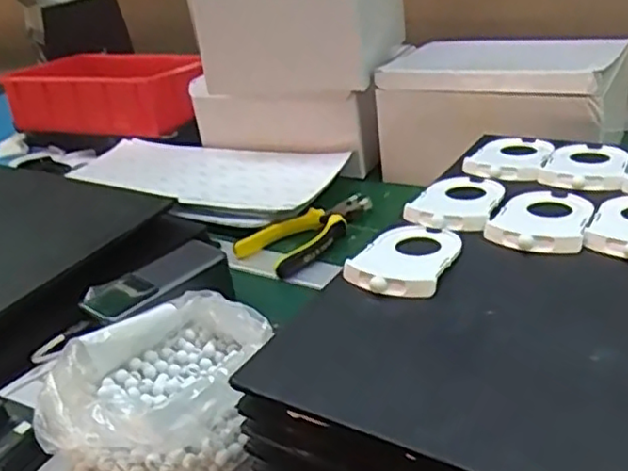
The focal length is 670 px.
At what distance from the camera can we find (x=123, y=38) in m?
1.289

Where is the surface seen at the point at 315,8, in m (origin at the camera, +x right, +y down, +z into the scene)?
(0.002, -0.239, 0.706)

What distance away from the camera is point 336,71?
74.7 cm

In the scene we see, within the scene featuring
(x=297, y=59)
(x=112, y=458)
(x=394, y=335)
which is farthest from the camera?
(x=297, y=59)

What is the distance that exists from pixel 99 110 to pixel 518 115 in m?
0.623

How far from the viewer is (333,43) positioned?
0.727m

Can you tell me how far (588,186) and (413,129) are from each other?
31.6cm

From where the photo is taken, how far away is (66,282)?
1.911ft

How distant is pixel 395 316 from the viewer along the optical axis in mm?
373

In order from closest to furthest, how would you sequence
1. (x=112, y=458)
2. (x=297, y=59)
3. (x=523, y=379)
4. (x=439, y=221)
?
(x=523, y=379), (x=112, y=458), (x=439, y=221), (x=297, y=59)

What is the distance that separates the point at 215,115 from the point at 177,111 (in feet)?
0.391

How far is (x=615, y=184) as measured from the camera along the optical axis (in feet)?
1.529

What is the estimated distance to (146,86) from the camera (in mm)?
917

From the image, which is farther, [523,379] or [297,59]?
[297,59]

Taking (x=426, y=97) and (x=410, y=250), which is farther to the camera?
(x=426, y=97)

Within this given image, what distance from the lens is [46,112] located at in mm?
1040

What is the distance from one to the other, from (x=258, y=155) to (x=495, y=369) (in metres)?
0.570

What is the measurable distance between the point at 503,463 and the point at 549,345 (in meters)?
0.080

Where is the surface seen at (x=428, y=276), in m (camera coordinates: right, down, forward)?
(0.067, 0.024, 0.394)

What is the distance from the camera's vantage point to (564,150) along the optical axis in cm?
53.1

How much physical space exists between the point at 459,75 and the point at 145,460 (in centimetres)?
48.4

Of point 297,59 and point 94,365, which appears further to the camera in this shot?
point 297,59

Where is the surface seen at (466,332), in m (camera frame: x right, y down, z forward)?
(0.080, 0.051, 0.352)
